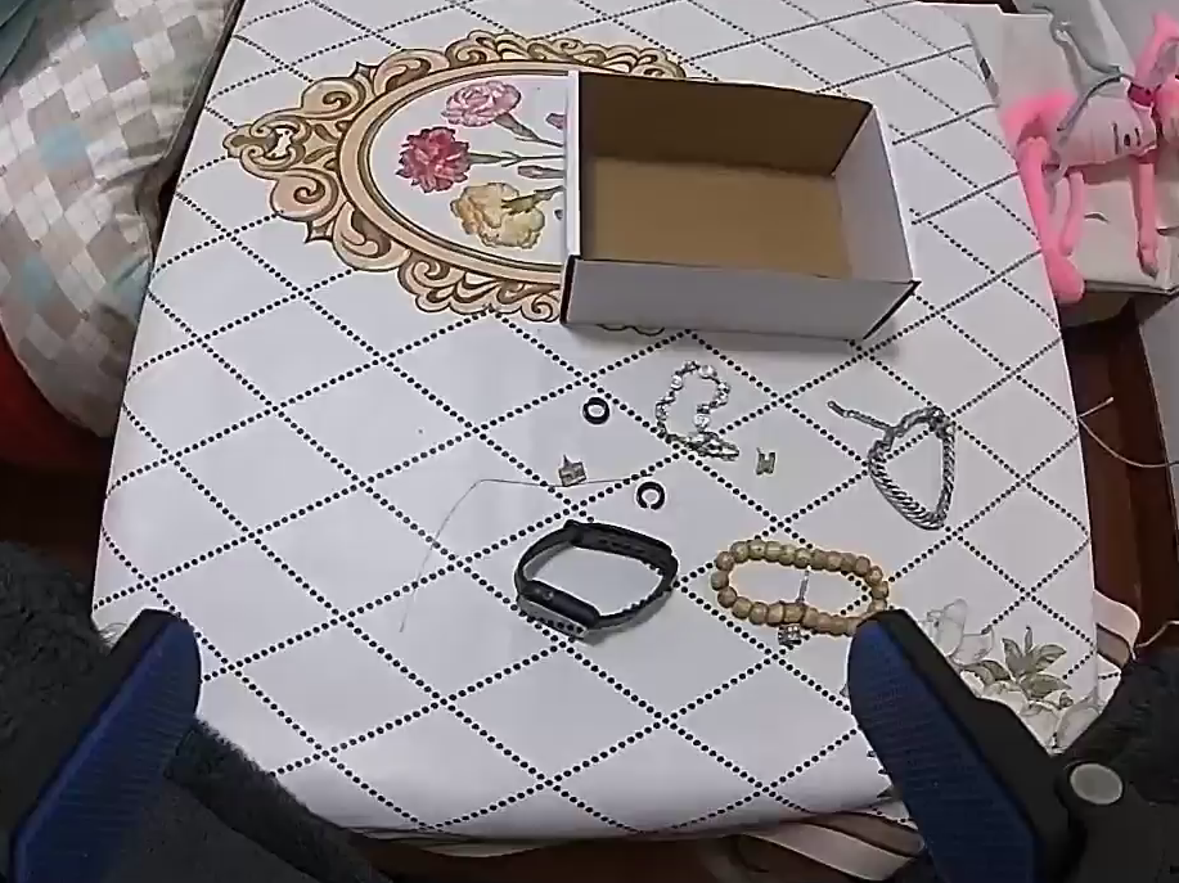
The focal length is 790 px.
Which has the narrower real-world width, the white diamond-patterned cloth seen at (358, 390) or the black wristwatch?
The black wristwatch.
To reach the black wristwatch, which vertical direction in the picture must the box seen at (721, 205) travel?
Down.
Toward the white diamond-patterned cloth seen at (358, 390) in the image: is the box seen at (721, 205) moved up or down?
Down.
